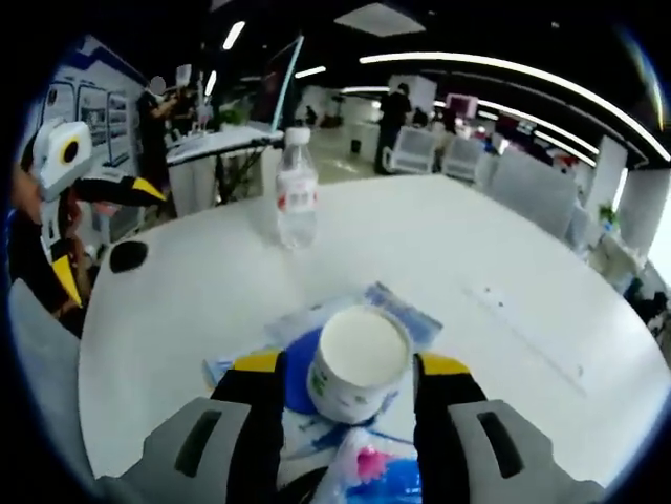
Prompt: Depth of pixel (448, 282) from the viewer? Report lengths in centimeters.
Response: 30.4 cm.

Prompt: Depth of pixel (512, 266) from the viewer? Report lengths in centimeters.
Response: 35.5 cm.

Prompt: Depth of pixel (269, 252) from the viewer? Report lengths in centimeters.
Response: 32.6 cm.

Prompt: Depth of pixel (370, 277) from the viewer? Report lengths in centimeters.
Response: 30.1 cm.

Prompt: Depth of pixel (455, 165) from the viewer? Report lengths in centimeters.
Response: 227.8 cm.

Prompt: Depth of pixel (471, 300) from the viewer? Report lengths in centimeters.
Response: 27.6 cm.

